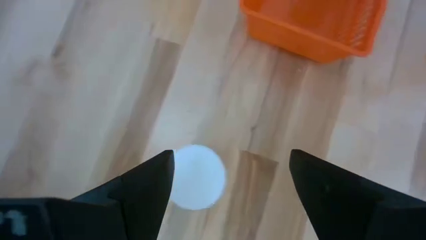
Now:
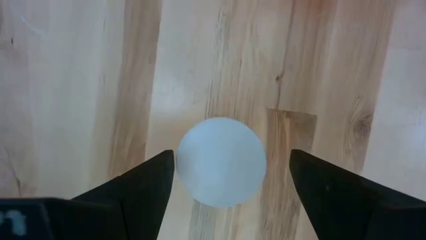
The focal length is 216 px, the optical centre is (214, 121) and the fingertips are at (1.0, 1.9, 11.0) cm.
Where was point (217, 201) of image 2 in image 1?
[188, 204]
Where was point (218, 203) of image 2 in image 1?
[188, 206]
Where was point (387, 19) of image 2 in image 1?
[338, 101]
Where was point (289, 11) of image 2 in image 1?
[267, 83]
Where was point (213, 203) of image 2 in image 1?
[187, 206]
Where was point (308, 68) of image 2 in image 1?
[276, 125]
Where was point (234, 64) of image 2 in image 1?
[222, 113]
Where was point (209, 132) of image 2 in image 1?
[191, 152]
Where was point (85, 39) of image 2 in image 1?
[116, 73]
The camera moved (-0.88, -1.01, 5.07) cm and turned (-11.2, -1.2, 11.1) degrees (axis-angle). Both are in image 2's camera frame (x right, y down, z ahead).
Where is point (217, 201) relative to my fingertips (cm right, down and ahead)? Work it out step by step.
In image 1: (188, 204)
Lens distortion: small
With the camera's turn undone = (188, 204) rotated by (11.2, 1.2, -11.1) degrees = (205, 161)
Shift in y = 161 - 201 = -40 px
Pixels from centre = 161 - 121 = 40 px
Depth = (focal length * move down - pixels from centre * move ahead) / shift = (216 * (-1.01) - 40 * 5.07) / (-40) = (-218.16 - 202.8) / (-40) = -420.96 / (-40) = 10.5 cm
Right of the camera = (x - centre x) * depth / focal length = (217 - 214) * 10.5 / 216 = 0.1 cm
Down from the camera = (y - centre y) * depth / focal length = (201 - 121) * 10.5 / 216 = 3.9 cm
From the fingertips = (right, down, depth) - fingertips = (0.1, 3.9, 10.5) - (1.0, 1.9, 11.0) = (-0.9, 2.0, -0.5) cm
Between the fingers? maybe
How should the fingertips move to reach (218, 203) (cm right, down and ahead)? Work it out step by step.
In image 1: (188, 206)
Lens distortion: small
With the camera's turn undone = (188, 206) rotated by (11.2, 1.2, -11.1) degrees = (206, 163)
Shift in y = 163 - 203 = -40 px
Pixels from centre = 163 - 121 = 42 px
Depth = (focal length * move down - pixels from centre * move ahead) / shift = (216 * (-1.01) - 42 * 5.07) / (-40) = (-218.16 - 212.94) / (-40) = -431.1 / (-40) = 10.8 cm
Right of the camera = (x - centre x) * depth / focal length = (218 - 214) * 10.8 / 216 = 0.2 cm
Down from the camera = (y - centre y) * depth / focal length = (203 - 121) * 10.8 / 216 = 4.1 cm
From the fingertips = (right, down, depth) - fingertips = (0.2, 4.1, 10.8) - (1.0, 1.9, 11.0) = (-0.8, 2.2, -0.2) cm
Between the fingers? no
